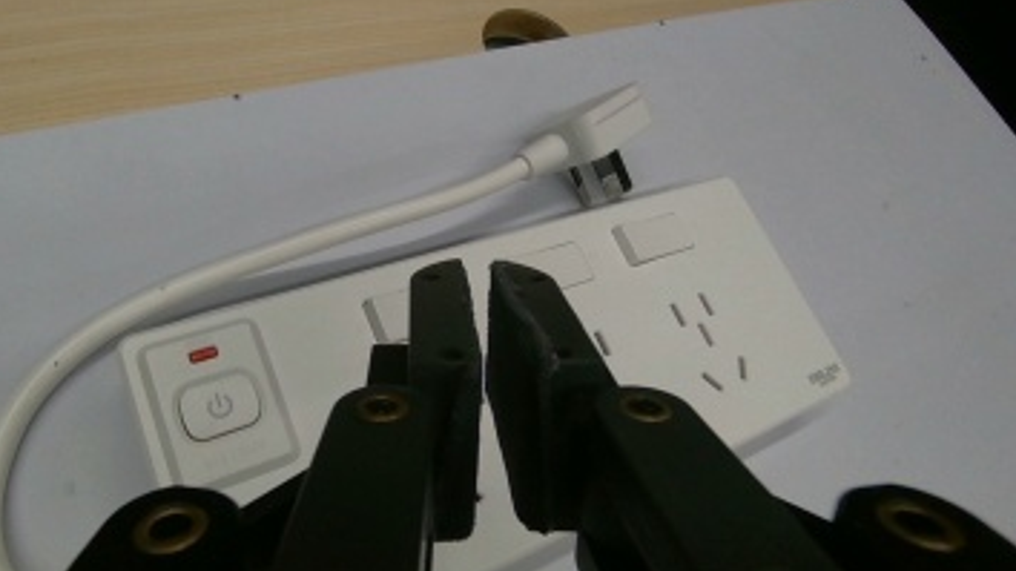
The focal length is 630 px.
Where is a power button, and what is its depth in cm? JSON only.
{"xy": [219, 406], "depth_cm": 14.8}
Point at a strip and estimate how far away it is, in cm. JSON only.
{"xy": [687, 311], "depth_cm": 20.0}
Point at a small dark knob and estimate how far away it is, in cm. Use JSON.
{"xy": [523, 27], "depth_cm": 30.7}
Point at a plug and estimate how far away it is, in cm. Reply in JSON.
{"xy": [601, 124], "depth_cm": 20.7}
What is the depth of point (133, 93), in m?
0.227
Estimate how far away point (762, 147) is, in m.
0.277
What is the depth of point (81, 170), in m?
0.189
